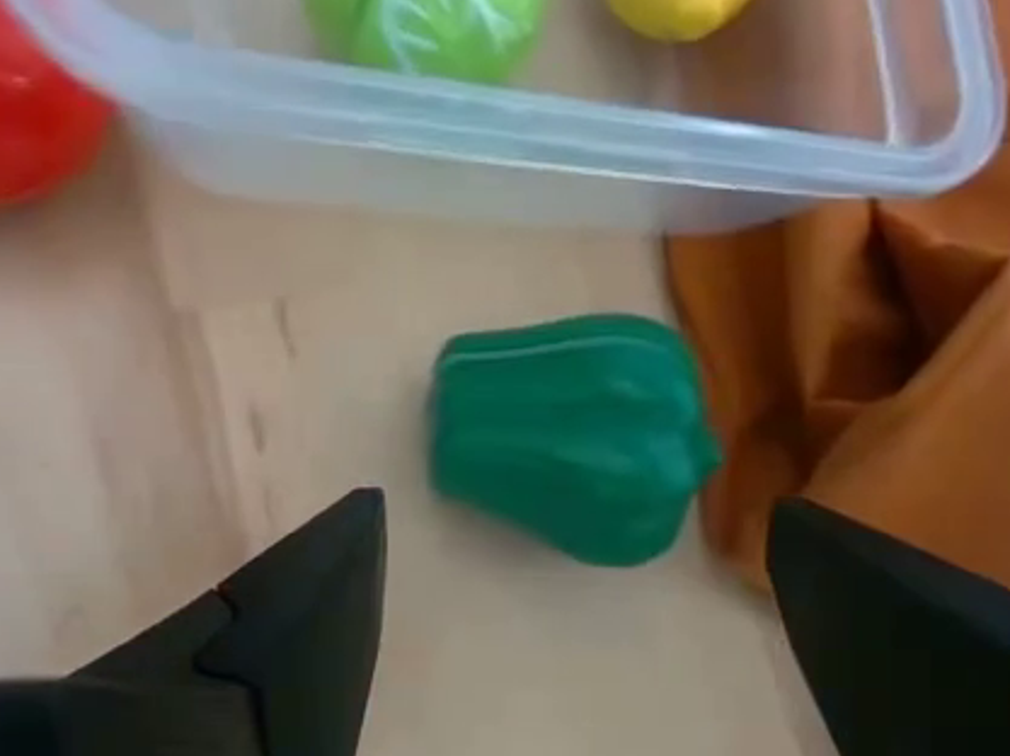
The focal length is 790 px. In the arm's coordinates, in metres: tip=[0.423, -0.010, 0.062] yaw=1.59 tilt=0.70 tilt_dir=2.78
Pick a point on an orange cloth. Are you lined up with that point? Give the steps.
Orange cloth: at (948, 340)
Where the gripper would land if it went straight down: (461, 562)
Error right in the image ≈ 0.078 m
Error up in the image ≈ 0.038 m
Image right, in the arm's axes = (cos(yaw), sin(yaw)) = (cos(1.59), sin(1.59)) = (-0.019, 1.000)
Image up, in the arm's axes = (-sin(yaw), cos(yaw)) = (-1.000, -0.019)
Move = error right * image right + error up * image up = 0.078 * (-0.019, 1.000) + 0.038 * (-1.000, -0.019) = (-0.039, 0.077) m
New position = tip + move = (0.423, -0.010) + (-0.039, 0.077) = (0.384, 0.067) m
Length of the move = sqrt((-0.039)^2 + 0.077^2) = 0.086 m
Lined up (within 0.02 m)? 0.086 >= 0.02, so no
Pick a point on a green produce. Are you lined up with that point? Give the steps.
Green produce: at (570, 447)
Where the gripper would land if it went straight down: (461, 562)
Error right in the image ≈ 0.010 m
Error up in the image ≈ 0.018 m
Image right, in the arm's axes = (cos(yaw), sin(yaw)) = (cos(1.59), sin(1.59)) = (-0.019, 1.000)
Image up, in the arm's axes = (-sin(yaw), cos(yaw)) = (-1.000, -0.019)
Move = error right * image right + error up * image up = 0.010 * (-0.019, 1.000) + 0.018 * (-1.000, -0.019) = (-0.018, 0.010) m
New position = tip + move = (0.423, -0.010) + (-0.018, 0.010) = (0.405, 0.000) m
Length of the move = sqrt((-0.018)^2 + 0.010^2) = 0.021 m
Lined up (within 0.02 m)? 0.021 >= 0.02, so no
